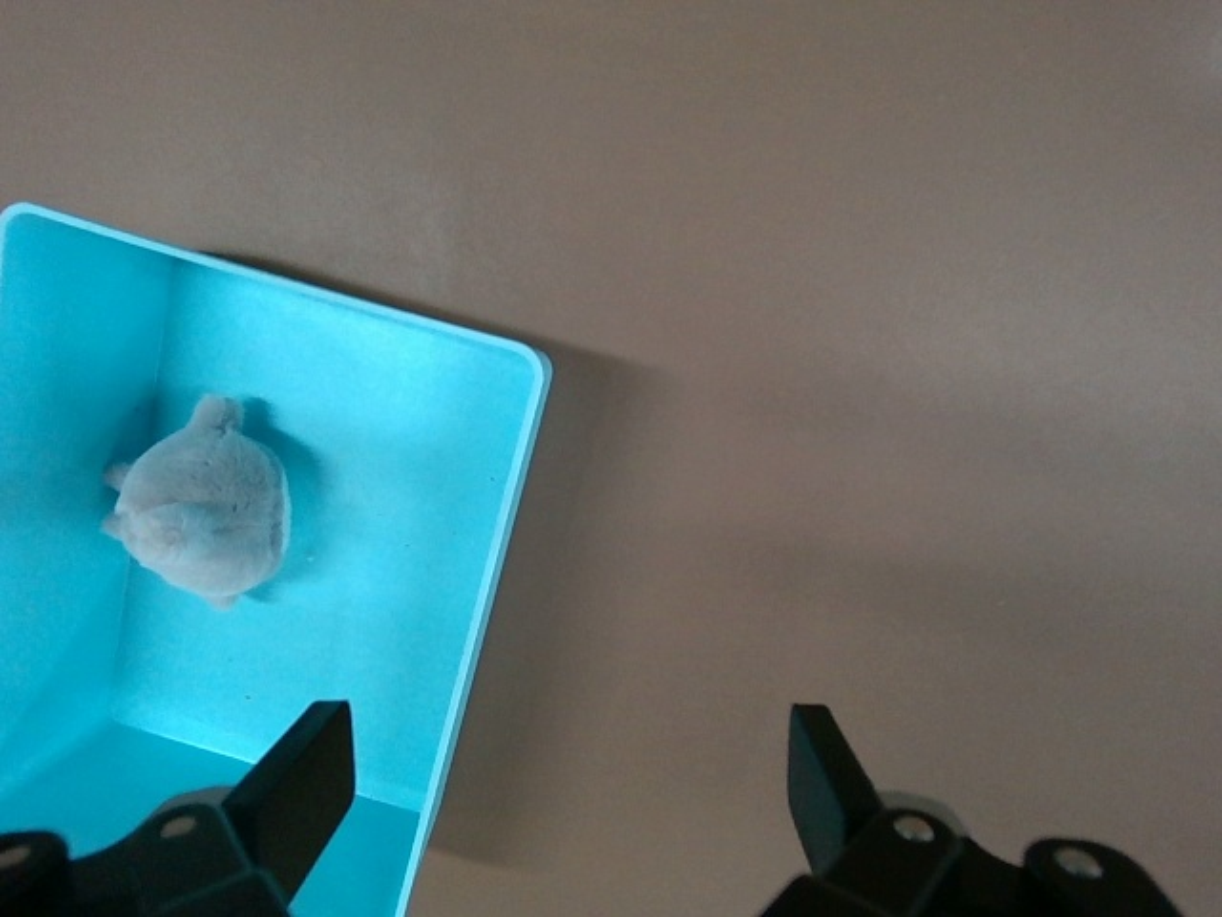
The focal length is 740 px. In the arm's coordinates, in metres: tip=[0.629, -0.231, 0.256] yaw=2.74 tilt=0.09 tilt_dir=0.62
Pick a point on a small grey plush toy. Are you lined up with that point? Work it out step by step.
Small grey plush toy: pixel (201, 511)
Spot straight below the gripper: (621, 500)
Offset right in the picture ≈ -0.197 m
Offset up in the picture ≈ 0.014 m
Picture right, in the arm's axes = (cos(yaw), sin(yaw)) = (cos(2.74), sin(2.74)) = (-0.920, 0.391)
Picture up, in the arm's axes = (-sin(yaw), cos(yaw)) = (-0.391, -0.920)
Move = offset right × picture right + offset up × picture up = -0.197 × (-0.920, 0.391) + 0.014 × (-0.391, -0.920) = (0.176, -0.090) m
Target = tip + move = (0.629, -0.231) + (0.176, -0.090) = (0.805, -0.321) m
Length of the move = √(0.176² + (-0.090)²) = 0.198 m
Lined up (within 0.02 m)? 0.198 ≥ 0.02, so no
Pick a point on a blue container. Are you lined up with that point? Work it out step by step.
Blue container: pixel (142, 696)
Spot straight below the gripper: (621, 500)
Offset right in the picture ≈ -0.306 m
Offset up in the picture ≈ -0.126 m
Picture right, in the arm's axes = (cos(yaw), sin(yaw)) = (cos(2.74), sin(2.74)) = (-0.920, 0.391)
Picture up, in the arm's axes = (-sin(yaw), cos(yaw)) = (-0.391, -0.920)
Move = offset right × picture right + offset up × picture up = -0.306 × (-0.920, 0.391) + (-0.126) × (-0.391, -0.920) = (0.331, -0.004) m
Target = tip + move = (0.629, -0.231) + (0.331, -0.004) = (0.960, -0.235) m
Length of the move = √(0.331² + (-0.004)²) = 0.331 m
Lined up (within 0.02 m)? 0.331 ≥ 0.02, so no
